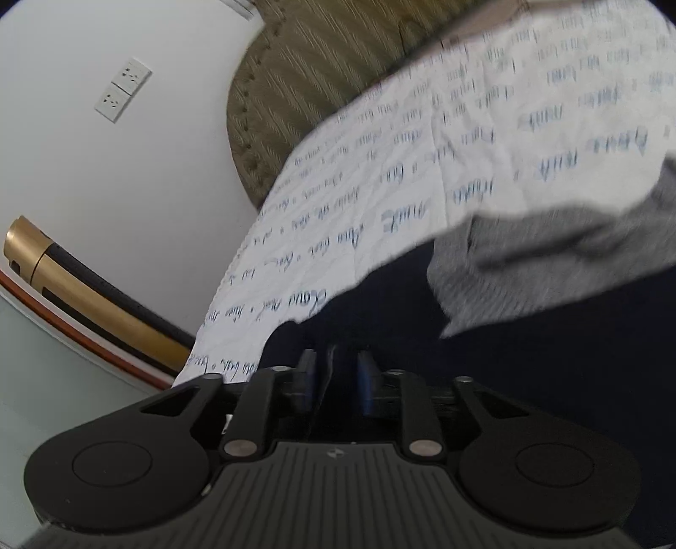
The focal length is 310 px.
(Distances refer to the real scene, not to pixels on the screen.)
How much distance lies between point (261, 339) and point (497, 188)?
23.8 centimetres

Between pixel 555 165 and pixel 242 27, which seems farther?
pixel 242 27

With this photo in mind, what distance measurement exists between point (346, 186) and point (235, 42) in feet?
2.098

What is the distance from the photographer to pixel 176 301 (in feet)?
2.905

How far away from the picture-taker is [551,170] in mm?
159

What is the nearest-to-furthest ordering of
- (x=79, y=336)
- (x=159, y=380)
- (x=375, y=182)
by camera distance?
(x=375, y=182) → (x=79, y=336) → (x=159, y=380)

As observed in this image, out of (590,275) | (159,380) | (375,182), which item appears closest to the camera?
(590,275)

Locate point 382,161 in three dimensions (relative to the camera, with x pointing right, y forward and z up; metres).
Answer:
(0.054, 0.330, 0.135)

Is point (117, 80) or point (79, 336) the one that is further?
point (79, 336)

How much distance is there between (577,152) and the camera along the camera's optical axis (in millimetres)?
148

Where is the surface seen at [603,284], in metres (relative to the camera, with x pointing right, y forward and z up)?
(0.123, 0.104, -0.001)

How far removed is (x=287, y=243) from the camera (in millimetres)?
378

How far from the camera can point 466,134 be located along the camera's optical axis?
24.4 centimetres

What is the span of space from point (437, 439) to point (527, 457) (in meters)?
0.021

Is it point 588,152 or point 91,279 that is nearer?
point 588,152

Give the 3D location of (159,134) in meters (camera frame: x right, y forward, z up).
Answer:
(-0.461, 0.672, 0.390)

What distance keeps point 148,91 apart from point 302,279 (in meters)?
0.746

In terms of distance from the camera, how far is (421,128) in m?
0.312

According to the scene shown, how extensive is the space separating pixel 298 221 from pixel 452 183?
0.733ft

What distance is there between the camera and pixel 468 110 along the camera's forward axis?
26.3 cm

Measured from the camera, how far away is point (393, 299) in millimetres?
195

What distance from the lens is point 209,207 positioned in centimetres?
80.1

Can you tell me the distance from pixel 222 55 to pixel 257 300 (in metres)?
0.709
